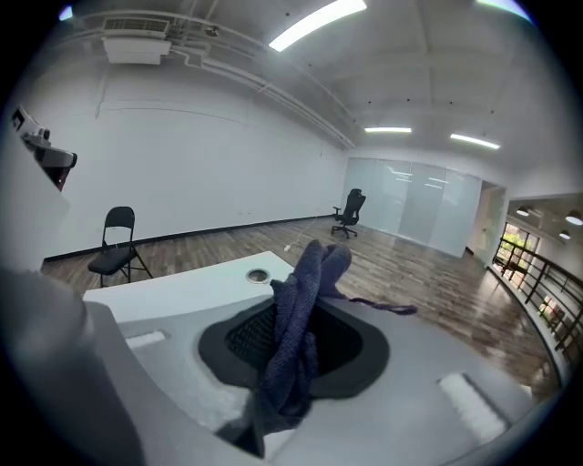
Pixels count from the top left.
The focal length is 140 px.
Camera-to-pixel <349, 147> range (m)? Just the number.
4.12
Camera-to-pixel <250, 292> range (m)? Just the number.
0.30
Camera-to-pixel <194, 157> range (m)? Just the number.
1.81
Camera-to-pixel <314, 146> range (m)? Just the number.
3.40
Camera-to-pixel <285, 135> range (m)? Just the number.
2.75
Camera-to-pixel <407, 304> range (m)? Just the number.
1.13
What depth would a depth sensor at the camera report for pixel <401, 245> (m)? Just the number.
2.86
